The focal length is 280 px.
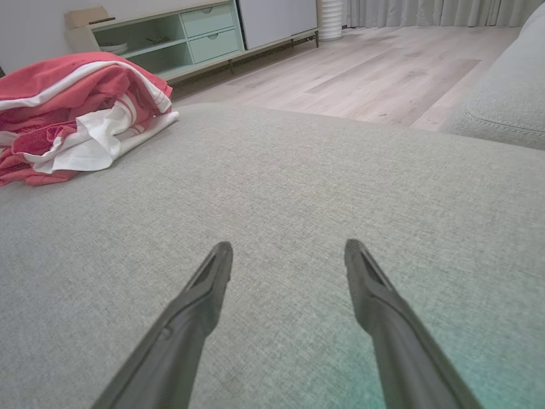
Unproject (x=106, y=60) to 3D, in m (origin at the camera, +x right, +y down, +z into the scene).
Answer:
(-0.178, -0.154, 0.315)

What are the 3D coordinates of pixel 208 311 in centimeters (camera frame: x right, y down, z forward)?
(-1.9, 3.1, 8.0)

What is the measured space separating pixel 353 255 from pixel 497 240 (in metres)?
0.093

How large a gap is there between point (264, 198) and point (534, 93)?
1.361 ft

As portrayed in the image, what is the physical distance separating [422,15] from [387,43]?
0.942m

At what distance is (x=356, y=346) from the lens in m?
0.104

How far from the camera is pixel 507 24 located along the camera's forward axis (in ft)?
8.276

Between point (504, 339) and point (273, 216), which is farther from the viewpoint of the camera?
point (273, 216)

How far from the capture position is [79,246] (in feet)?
0.654

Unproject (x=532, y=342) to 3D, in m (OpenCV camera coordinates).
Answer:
(0.096, 0.051, 0.092)

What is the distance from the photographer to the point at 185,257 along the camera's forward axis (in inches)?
6.52

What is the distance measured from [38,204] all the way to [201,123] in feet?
0.660

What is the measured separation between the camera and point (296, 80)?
6.312ft

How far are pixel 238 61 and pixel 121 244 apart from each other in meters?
2.731

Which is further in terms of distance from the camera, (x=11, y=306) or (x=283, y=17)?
(x=283, y=17)

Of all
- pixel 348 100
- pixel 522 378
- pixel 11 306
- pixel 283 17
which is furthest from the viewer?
pixel 283 17

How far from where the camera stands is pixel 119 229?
20.5cm

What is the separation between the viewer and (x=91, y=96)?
0.314 metres

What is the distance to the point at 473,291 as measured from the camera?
11.3 centimetres

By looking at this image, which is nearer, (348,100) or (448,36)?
(348,100)

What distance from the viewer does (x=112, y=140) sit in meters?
0.301

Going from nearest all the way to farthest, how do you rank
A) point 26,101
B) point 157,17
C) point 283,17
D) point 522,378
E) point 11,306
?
point 522,378 < point 11,306 < point 26,101 < point 157,17 < point 283,17

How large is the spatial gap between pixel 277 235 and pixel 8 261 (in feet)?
0.680
